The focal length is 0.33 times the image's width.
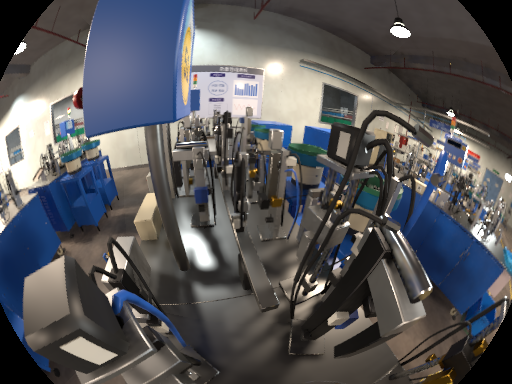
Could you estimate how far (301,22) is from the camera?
2.678m

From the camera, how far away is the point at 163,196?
336mm

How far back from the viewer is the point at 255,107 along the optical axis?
3.598 meters

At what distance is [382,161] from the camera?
514.1 centimetres

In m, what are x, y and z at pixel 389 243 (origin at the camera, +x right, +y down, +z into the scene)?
(0.137, 0.053, 0.129)

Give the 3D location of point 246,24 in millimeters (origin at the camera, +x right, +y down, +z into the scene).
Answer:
(-220, -3872, 2496)

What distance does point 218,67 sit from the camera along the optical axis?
2.898 m

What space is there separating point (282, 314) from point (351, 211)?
1.232 ft

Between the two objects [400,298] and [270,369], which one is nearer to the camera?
[400,298]

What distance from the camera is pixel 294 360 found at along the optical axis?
0.798 ft

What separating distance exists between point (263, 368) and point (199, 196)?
57.7 centimetres

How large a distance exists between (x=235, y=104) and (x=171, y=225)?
145.65 inches

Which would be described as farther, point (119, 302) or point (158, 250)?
point (158, 250)

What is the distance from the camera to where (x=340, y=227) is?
26.7cm

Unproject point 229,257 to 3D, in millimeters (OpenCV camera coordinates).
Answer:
(-90, 223, 539)

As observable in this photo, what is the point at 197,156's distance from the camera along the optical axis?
537mm

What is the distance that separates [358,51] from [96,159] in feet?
23.674

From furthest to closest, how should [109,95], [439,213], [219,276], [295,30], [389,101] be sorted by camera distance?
[389,101] > [295,30] > [439,213] > [219,276] > [109,95]

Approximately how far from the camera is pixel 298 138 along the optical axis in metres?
4.339

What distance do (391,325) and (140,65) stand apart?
0.380m

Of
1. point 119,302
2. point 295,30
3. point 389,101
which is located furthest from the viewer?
point 389,101

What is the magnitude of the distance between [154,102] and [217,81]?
3.767 metres

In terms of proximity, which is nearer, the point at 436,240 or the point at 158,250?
the point at 158,250
